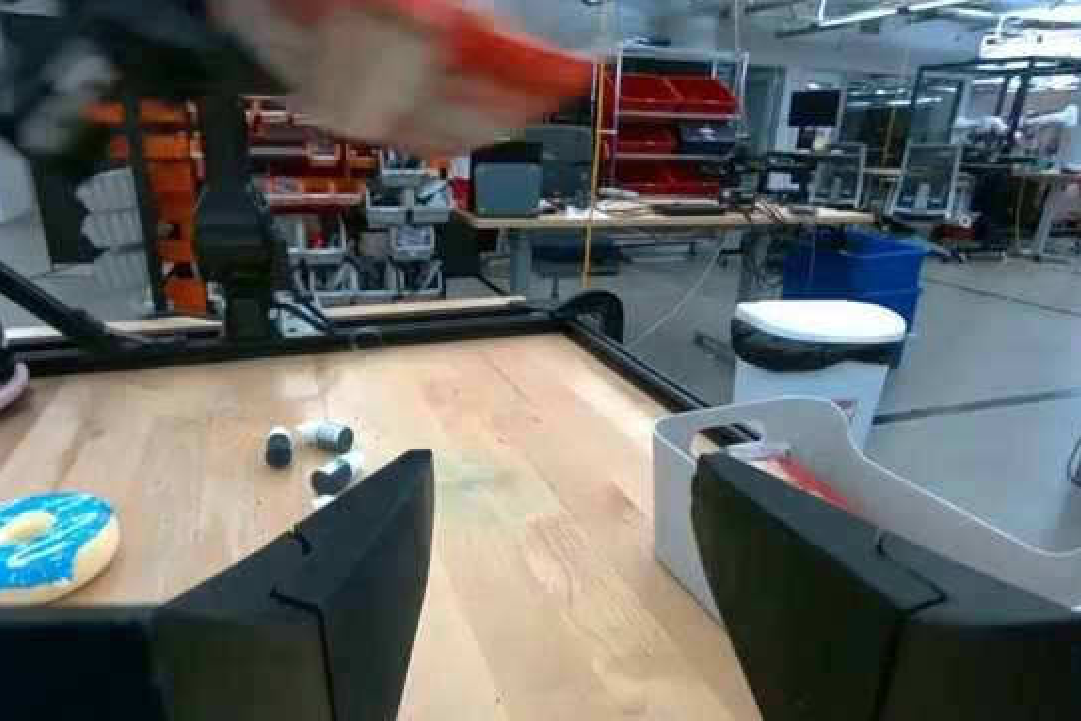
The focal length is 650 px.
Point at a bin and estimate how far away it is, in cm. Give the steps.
Position in the image: (817, 347)
Edge pixels: (731, 327), (884, 381)
Size in pixels = √((884 - 731)² + (381 - 327)²) = 162 px
Physical size ≈ 42.3 cm
Depth = focal length · physical size / size in pixels = 650 · 42.3 / 162 = 169.7 cm
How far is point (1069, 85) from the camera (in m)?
4.63
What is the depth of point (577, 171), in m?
2.52
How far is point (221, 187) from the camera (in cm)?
62.8
